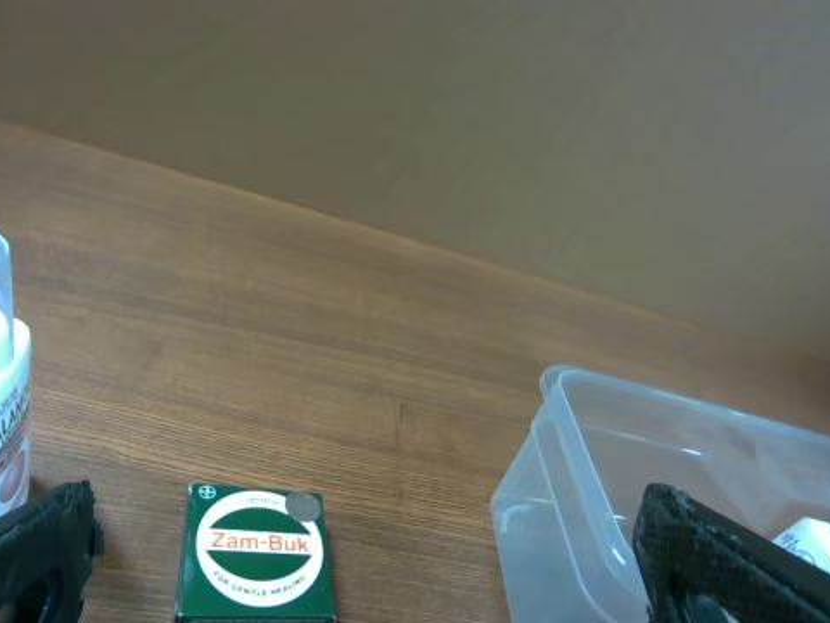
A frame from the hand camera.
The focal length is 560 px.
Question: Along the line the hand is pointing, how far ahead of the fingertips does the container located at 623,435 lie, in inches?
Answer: 7.3 inches

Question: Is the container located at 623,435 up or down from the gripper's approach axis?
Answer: Down

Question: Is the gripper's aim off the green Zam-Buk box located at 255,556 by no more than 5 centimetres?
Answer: No

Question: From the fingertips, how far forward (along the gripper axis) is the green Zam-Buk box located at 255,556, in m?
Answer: 0.097 metres

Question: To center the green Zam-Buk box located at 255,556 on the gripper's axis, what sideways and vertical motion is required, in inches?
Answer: Left 1.9 inches; down 4.9 inches

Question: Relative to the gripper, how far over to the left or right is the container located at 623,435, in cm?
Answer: Right 14.4 centimetres

